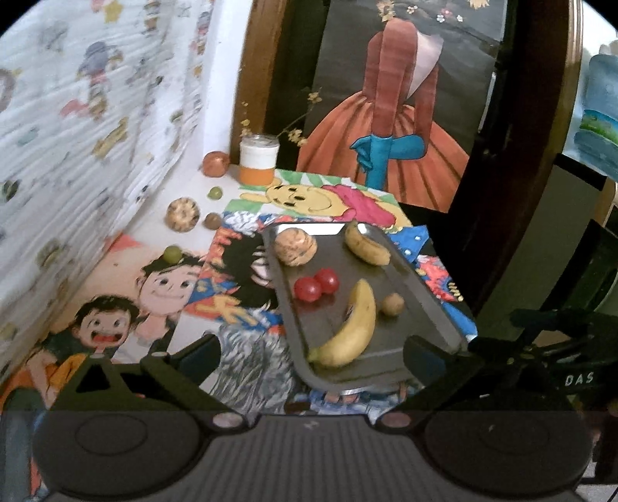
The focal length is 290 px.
**What's the depth of the spot at pixel column 532, row 421 in this frame?**
It's 4.6 cm away.

**Depth to the spot at pixel column 454, row 327, please.**
About 31.4 cm from the camera.

**Give the depth of the spot at pixel column 406, row 374 relative to the camera.**
Approximately 25.1 cm.

**Nearer to camera: the spot at pixel column 288, row 249, or the spot at pixel column 520, row 145?**
the spot at pixel column 288, row 249

**Tell me how far it is between the spot at pixel column 412, row 62 and the spot at pixel column 406, row 374.**
Straight line: 90.5 cm.

**What's the z-distance of the spot at pixel column 432, row 268 from the camera?**
Depth: 45.2 cm.

**The spot at pixel column 432, row 268 from the spot at pixel column 288, row 249, distance?**
It's about 24.9 cm.

